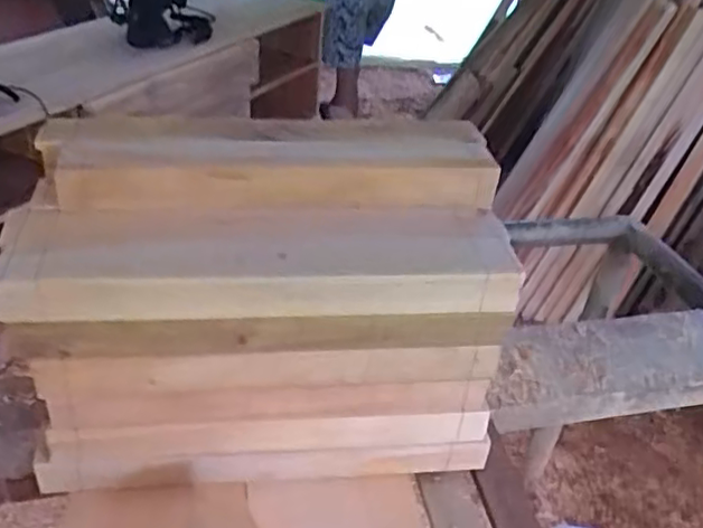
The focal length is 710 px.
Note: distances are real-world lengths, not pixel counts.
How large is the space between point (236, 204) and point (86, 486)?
0.278 meters

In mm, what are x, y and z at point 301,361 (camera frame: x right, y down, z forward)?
(-40, 79, 567)

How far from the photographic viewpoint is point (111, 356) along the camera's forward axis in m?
0.532

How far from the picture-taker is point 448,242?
59.1 cm

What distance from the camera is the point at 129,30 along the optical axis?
1.906 m

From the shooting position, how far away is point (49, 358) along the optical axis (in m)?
0.525

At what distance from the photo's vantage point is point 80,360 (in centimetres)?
53.1

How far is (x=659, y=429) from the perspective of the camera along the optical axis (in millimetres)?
1735

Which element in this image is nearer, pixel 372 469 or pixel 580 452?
pixel 372 469

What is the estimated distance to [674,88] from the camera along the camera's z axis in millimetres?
2012

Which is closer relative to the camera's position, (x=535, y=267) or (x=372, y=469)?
(x=372, y=469)

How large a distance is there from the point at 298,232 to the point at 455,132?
20.2 centimetres

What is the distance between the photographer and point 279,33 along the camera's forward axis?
2.136 m

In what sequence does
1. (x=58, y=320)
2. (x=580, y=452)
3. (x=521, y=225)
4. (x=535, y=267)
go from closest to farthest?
(x=58, y=320) < (x=521, y=225) < (x=580, y=452) < (x=535, y=267)

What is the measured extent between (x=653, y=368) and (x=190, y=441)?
0.551 m

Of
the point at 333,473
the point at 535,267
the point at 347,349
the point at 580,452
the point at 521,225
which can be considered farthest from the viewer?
the point at 535,267

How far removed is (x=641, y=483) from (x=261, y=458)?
4.484 ft

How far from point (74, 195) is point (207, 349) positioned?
16.1 centimetres

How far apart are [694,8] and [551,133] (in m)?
0.687

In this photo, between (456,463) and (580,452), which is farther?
(580,452)

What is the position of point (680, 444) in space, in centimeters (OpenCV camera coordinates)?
(80.6, 44.4, 173.2)

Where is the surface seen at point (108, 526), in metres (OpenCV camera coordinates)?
(-0.206, 0.222, 0.597)

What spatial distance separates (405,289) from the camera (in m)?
0.535
